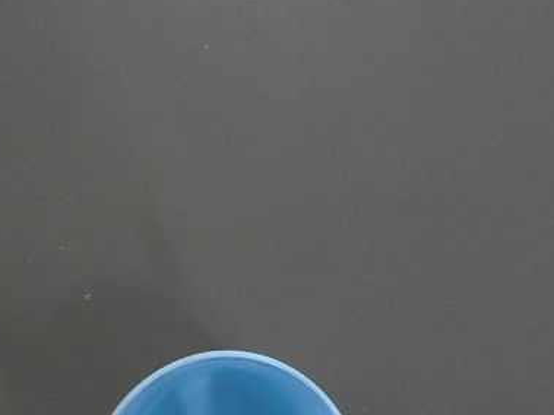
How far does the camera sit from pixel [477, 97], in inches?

11.9 in

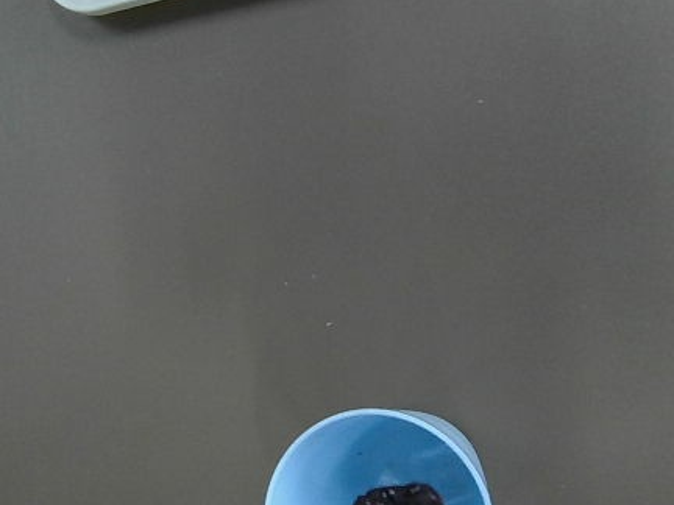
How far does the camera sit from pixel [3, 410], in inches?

14.6 in

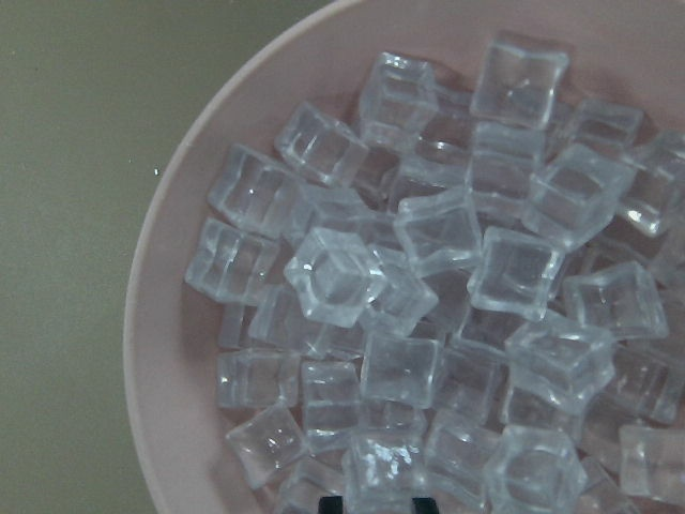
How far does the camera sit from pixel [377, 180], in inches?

7.2 in

